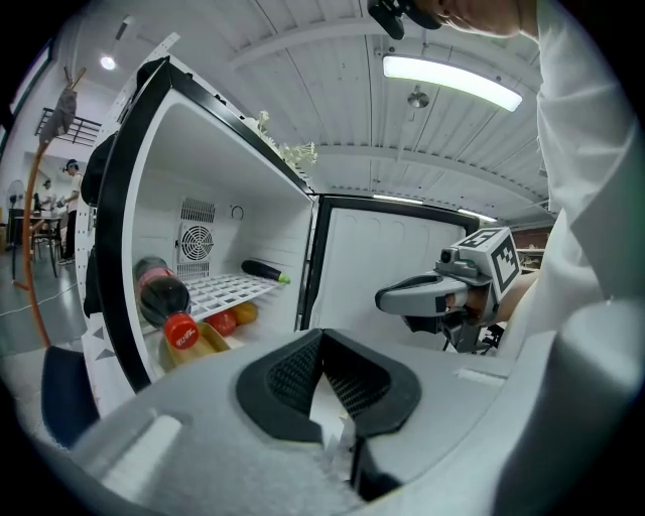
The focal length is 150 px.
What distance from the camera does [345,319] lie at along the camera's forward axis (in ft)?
1.252

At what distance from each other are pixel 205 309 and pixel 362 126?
8.932 ft

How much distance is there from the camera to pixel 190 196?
0.854 ft

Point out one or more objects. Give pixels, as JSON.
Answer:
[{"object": "yellowish container", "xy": [197, 344]}]

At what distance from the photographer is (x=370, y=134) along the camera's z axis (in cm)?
197.3

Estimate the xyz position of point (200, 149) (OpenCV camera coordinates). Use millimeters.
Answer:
(-165, -144, 148)

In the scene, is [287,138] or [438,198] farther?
[438,198]

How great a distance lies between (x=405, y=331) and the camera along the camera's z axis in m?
0.335

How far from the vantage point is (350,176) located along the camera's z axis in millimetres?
3468

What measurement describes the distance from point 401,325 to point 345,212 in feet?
1.057

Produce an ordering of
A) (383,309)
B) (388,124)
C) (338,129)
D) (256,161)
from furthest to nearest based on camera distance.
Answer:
(338,129)
(388,124)
(256,161)
(383,309)

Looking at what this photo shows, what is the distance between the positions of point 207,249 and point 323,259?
297 mm

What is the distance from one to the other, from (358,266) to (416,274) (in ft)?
0.471

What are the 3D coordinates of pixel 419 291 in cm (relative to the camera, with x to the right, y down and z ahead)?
(10.7, 4.0, 14.8)

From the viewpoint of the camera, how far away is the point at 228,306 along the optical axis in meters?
0.225

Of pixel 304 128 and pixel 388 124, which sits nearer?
pixel 388 124

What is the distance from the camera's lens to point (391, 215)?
348mm

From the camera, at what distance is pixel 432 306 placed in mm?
140
